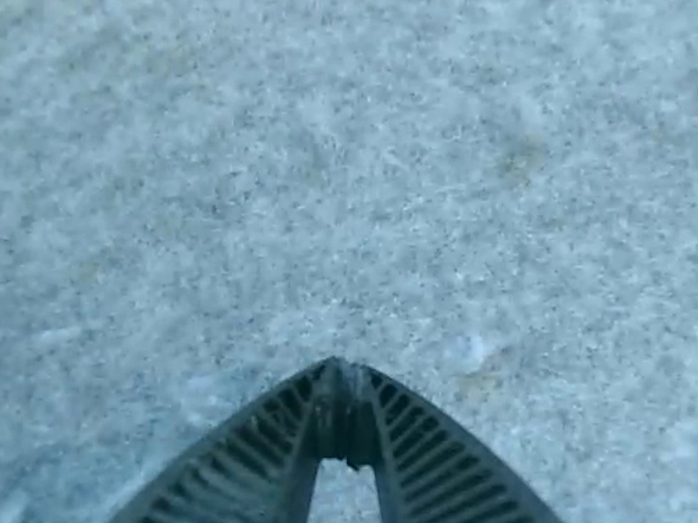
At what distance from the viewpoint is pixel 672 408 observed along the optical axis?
150mm

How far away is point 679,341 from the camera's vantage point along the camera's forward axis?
0.506ft

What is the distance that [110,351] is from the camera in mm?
156

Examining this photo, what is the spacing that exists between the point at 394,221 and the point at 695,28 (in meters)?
0.105

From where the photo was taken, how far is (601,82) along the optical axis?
0.173m

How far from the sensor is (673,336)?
0.507 feet

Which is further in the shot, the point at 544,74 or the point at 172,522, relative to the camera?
the point at 544,74

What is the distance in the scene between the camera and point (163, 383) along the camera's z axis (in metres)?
0.153

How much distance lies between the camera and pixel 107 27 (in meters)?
0.180

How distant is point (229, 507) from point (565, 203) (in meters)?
0.115

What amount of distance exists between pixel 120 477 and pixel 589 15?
0.174 metres

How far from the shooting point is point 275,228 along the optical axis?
0.536 feet

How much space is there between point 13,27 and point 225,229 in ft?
0.287

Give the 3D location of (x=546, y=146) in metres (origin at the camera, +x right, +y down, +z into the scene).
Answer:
(0.053, -0.031, 0.168)

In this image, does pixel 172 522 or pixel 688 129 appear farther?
pixel 688 129

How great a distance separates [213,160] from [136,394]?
0.205 feet

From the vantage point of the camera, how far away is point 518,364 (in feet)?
0.502

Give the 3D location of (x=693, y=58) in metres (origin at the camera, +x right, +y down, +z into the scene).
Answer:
(0.097, -0.057, 0.175)

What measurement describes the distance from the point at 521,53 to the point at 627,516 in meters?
0.122

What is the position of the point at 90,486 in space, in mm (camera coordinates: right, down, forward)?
(-59, 51, 148)
